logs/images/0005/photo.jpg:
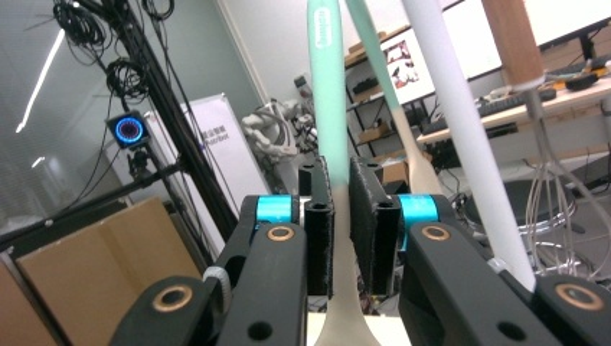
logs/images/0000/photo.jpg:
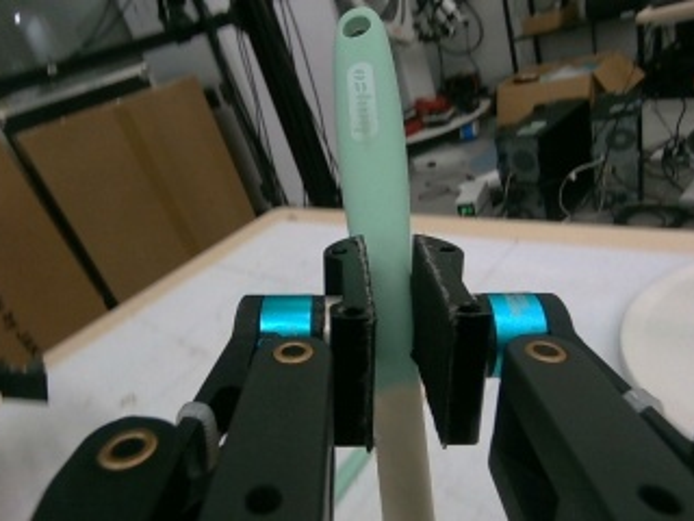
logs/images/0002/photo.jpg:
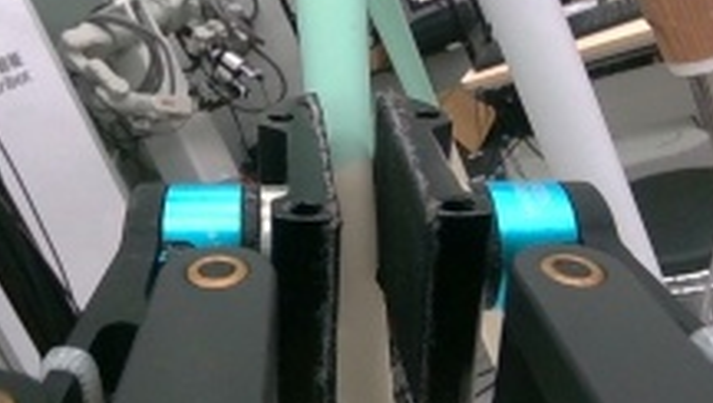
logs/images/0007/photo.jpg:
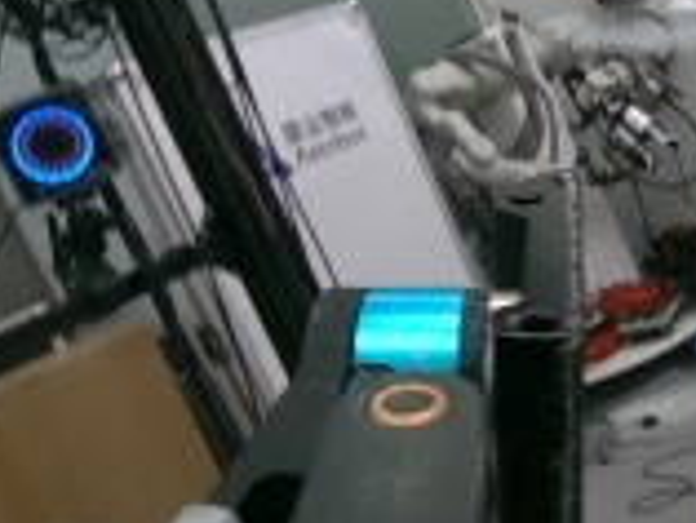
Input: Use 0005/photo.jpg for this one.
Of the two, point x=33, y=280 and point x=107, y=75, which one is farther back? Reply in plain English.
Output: The more distant is point x=33, y=280.
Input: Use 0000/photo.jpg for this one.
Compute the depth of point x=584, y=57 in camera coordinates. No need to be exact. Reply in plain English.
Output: Roughly 2.6 m from the viewpoint.
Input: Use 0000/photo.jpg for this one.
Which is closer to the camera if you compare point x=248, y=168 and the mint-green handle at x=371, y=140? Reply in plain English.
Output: I'd say the mint-green handle at x=371, y=140.
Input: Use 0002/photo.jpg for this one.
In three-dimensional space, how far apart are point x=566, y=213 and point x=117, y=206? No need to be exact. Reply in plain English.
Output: roughly 2.6 m
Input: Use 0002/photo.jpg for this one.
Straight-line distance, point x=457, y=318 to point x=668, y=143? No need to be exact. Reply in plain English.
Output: Estimated: 2.5 m.
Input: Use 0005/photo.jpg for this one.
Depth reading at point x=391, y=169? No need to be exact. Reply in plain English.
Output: It's 2.5 m away.
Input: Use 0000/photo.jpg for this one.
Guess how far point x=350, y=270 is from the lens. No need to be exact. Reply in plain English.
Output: It's about 0.1 m away.
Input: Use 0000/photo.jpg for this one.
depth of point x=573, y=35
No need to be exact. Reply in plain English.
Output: The depth is 2.8 m.
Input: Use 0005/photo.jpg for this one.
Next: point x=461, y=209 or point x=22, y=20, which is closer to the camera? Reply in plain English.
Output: It's point x=461, y=209.
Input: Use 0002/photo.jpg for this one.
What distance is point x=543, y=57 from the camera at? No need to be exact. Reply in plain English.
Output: Roughly 0.2 m from the viewpoint.
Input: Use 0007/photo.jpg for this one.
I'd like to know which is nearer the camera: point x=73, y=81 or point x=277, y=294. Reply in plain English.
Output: Should be point x=73, y=81.
